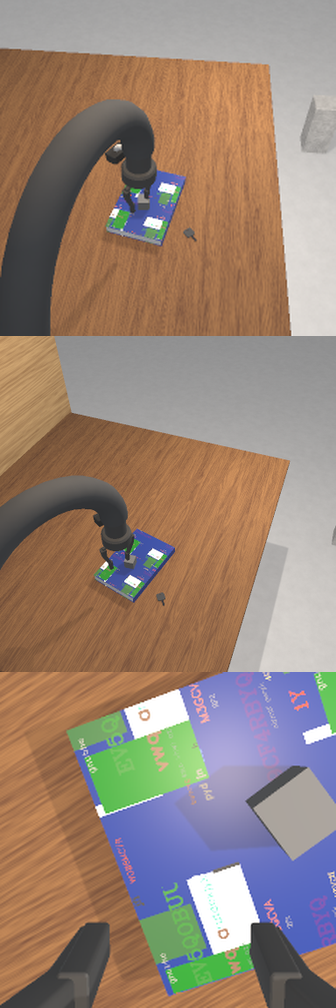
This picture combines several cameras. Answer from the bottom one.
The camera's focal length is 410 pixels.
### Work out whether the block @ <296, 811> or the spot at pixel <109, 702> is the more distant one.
The spot at pixel <109, 702>

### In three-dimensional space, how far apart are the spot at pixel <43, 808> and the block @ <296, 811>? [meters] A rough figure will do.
Approx. 0.15m

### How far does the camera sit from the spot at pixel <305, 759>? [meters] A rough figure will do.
Approx. 0.20m

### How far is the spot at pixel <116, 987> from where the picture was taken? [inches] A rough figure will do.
Approx. 10in

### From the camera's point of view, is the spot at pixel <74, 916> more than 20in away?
No

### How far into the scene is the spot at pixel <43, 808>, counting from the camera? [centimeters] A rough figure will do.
Approx. 24cm

